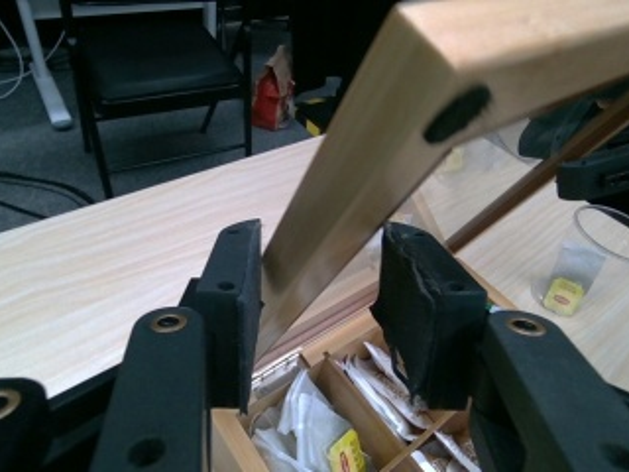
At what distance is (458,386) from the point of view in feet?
0.270

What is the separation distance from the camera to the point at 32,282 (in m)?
0.347

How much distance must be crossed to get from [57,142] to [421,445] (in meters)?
1.603

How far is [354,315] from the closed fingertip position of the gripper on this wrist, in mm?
185

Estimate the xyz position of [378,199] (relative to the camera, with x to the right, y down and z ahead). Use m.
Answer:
(0.010, -0.006, 0.072)

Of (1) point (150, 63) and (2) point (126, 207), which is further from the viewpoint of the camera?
(1) point (150, 63)

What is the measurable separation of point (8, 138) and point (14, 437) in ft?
5.760

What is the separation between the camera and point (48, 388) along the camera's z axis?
0.290 metres

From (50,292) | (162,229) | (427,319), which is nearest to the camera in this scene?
(427,319)

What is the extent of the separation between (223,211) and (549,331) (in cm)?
40.3

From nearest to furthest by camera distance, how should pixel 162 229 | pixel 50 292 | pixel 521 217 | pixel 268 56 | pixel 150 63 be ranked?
pixel 50 292 < pixel 162 229 < pixel 521 217 < pixel 150 63 < pixel 268 56

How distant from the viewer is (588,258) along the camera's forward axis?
0.384 meters

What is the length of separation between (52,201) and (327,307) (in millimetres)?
1289

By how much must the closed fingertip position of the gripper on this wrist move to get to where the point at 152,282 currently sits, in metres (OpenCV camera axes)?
(-0.146, 0.033, 0.256)

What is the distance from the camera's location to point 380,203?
0.241 feet

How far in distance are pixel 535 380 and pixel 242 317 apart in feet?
0.151

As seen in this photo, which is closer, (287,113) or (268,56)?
(287,113)

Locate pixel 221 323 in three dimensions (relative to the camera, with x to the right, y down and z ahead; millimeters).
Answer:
(-17, 16, 75)

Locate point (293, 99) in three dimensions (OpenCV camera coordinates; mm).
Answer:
(-87, -559, 1742)

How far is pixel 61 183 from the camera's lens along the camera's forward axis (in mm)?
1317

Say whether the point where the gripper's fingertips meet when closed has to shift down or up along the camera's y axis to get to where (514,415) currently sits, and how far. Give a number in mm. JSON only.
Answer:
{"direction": "down", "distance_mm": 18}

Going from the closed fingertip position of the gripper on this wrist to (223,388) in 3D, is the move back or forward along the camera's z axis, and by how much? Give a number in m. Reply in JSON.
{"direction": "back", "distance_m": 0.035}

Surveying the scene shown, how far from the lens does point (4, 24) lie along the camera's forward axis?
1691 mm

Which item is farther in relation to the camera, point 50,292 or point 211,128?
point 211,128

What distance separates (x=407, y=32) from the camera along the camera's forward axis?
0.052m

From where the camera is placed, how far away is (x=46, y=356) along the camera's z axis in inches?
12.00

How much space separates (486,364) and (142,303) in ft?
1.085
